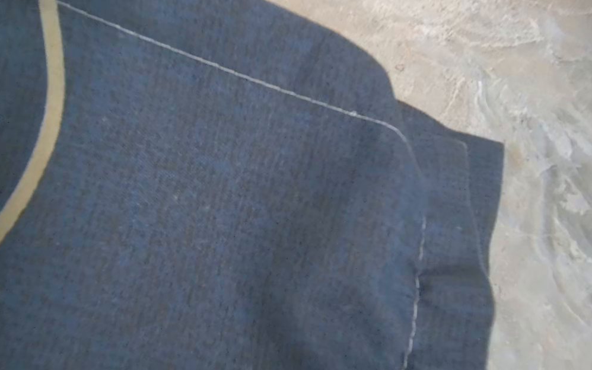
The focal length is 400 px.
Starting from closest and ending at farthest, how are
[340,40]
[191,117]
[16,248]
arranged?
[16,248]
[191,117]
[340,40]

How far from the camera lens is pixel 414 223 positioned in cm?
12.7

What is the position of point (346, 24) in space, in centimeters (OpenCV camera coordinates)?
(1.6, -5.1, 14.0)

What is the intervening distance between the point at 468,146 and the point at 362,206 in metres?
0.045

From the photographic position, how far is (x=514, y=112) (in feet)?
0.499

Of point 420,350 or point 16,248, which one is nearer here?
point 16,248

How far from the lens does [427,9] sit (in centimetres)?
15.3

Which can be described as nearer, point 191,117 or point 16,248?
point 16,248

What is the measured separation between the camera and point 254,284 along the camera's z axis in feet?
0.353

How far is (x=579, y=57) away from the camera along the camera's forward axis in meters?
0.169

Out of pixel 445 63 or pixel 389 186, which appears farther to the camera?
pixel 445 63

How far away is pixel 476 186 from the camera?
139 mm

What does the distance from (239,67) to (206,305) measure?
6.7 cm

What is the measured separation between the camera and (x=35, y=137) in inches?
3.89

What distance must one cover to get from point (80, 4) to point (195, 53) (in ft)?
0.118

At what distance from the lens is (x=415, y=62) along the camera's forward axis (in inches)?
5.71

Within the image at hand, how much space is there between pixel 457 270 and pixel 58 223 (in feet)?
0.379

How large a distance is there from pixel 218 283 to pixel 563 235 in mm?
115

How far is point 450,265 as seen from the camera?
12.8 cm

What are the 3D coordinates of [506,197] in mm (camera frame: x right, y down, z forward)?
(68, 4, 142)

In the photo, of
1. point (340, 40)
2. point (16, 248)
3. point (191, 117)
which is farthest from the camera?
point (340, 40)

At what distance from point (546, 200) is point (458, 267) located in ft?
0.140

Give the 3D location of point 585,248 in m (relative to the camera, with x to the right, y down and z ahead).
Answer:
(0.094, 0.020, 0.146)
